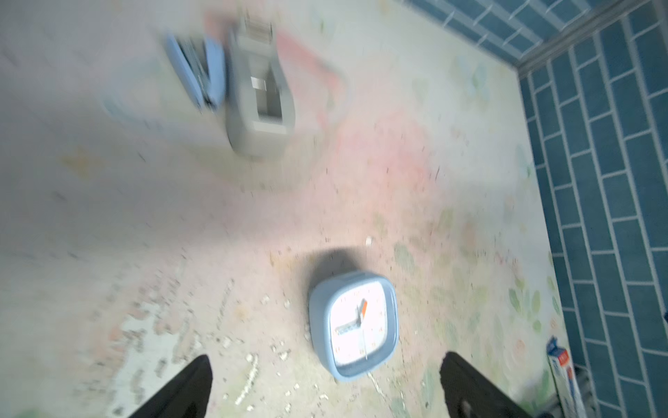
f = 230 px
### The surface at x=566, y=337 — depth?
roughly 54.0 centimetres

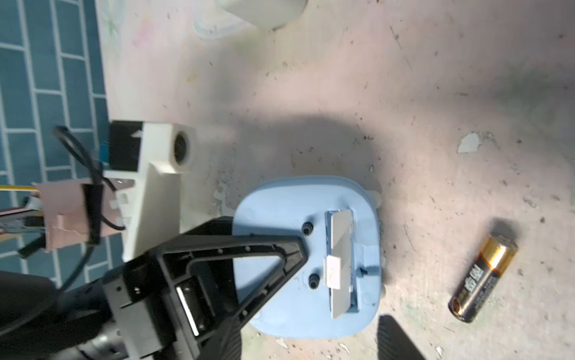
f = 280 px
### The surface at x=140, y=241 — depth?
roughly 19.0 centimetres

